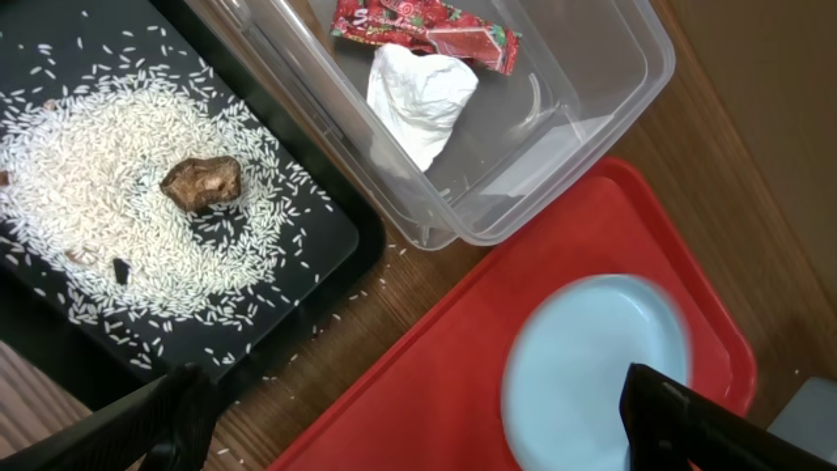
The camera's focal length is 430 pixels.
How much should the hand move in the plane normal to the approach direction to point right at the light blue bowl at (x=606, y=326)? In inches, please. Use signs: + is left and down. [-6.4, 6.3]
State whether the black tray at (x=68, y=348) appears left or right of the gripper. left
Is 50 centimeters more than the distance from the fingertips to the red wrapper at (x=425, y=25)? yes
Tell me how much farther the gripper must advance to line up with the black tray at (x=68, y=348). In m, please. 0.121
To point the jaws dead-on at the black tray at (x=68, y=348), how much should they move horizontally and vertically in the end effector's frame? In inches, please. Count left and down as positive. [8.1, 3.8]
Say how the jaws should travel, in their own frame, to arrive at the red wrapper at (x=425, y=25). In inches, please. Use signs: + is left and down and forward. [-0.2, -2.9, 10.4]
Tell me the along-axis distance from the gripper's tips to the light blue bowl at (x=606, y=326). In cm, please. 22.6
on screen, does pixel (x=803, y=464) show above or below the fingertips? below
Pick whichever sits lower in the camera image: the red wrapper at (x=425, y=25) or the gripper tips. the gripper tips
